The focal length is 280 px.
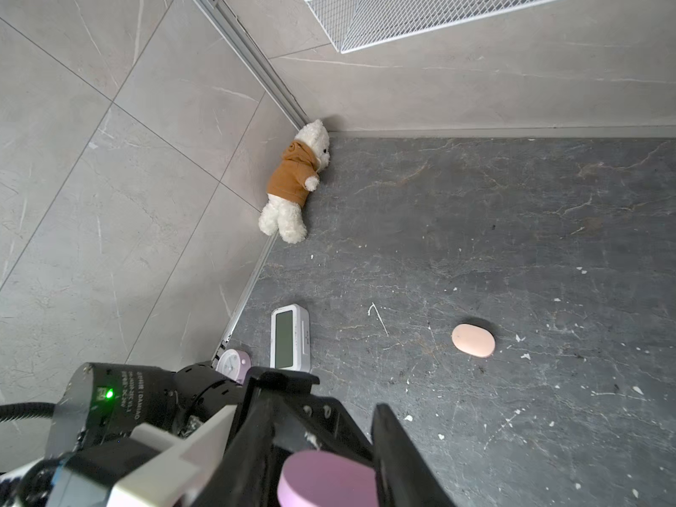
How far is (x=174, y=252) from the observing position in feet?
2.180

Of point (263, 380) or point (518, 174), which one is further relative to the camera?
point (518, 174)

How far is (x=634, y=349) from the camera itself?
0.381 m

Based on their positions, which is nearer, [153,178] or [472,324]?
[472,324]

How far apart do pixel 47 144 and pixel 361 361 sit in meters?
0.661

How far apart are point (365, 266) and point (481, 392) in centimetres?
29.3

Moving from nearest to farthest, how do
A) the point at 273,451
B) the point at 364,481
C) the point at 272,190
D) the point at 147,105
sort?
the point at 364,481 → the point at 273,451 → the point at 147,105 → the point at 272,190

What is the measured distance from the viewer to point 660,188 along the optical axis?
427 mm

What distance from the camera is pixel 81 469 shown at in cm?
10.0

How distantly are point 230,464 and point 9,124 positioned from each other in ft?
2.152

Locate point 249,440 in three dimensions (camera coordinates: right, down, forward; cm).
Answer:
(-2.4, 4.7, 7.5)

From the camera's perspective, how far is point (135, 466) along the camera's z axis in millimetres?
106

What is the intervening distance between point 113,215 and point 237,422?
580mm

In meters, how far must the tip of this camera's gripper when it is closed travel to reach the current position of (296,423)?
0.068

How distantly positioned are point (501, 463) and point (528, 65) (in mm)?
553

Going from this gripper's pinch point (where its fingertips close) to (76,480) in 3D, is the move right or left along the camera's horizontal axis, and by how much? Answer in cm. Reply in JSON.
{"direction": "left", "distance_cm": 8.9}

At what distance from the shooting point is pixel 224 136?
2.288 ft

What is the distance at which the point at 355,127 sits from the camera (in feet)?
2.613

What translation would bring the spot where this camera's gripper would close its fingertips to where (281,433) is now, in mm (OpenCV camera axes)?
(-25, 40, 58)

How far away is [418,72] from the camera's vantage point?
55.7 centimetres

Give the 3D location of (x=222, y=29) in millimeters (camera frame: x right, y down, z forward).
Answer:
(-263, -477, 633)

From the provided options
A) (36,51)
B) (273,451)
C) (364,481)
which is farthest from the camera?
(36,51)

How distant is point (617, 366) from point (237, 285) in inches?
31.25

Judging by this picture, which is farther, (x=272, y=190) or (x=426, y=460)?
(x=272, y=190)

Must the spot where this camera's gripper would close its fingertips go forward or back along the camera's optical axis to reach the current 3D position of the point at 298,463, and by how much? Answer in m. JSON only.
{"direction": "forward", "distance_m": 0.026}

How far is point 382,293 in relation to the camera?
1.885 feet

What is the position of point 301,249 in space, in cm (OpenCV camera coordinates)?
(-9.6, -1.0, 72.7)
